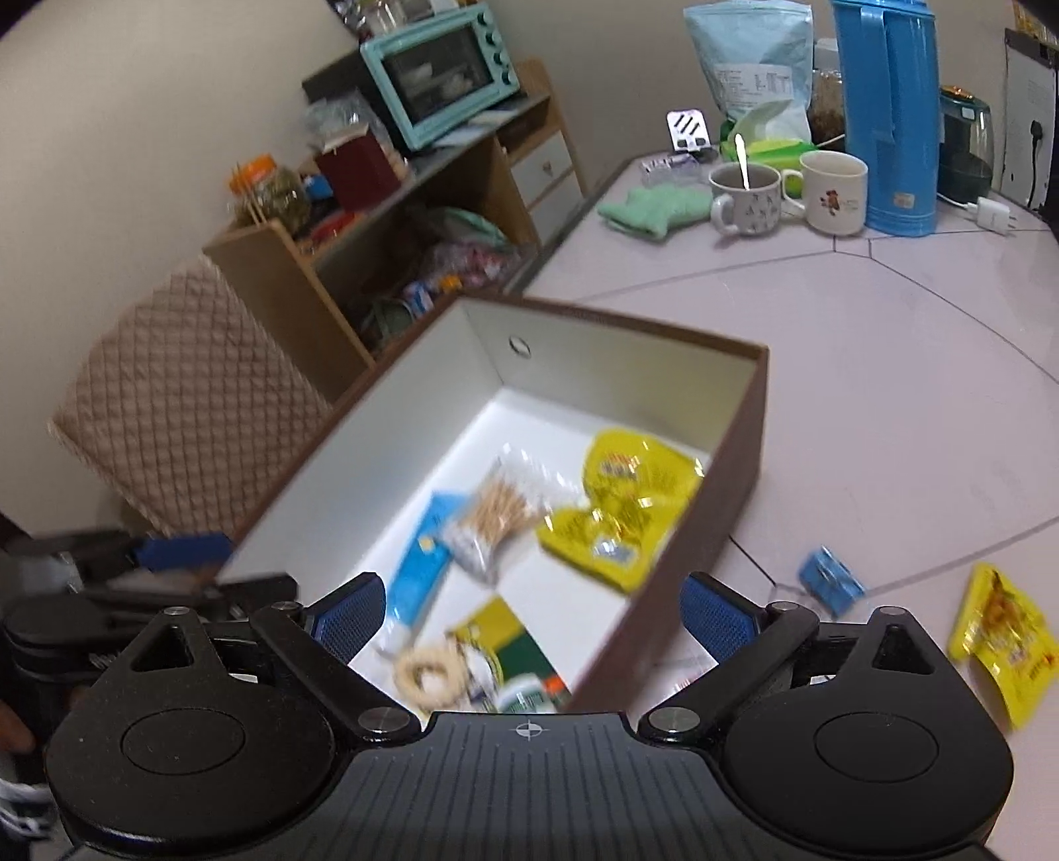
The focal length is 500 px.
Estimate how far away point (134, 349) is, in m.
0.638
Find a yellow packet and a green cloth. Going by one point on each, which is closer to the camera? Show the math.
Yellow packet: pixel (641, 485), depth ≈ 32.6 cm
Green cloth: pixel (648, 213), depth ≈ 53.4 cm
Depths: 32.6 < 53.4
Closer to the camera: yellow packet
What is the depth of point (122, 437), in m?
0.633
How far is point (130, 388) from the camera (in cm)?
63.9
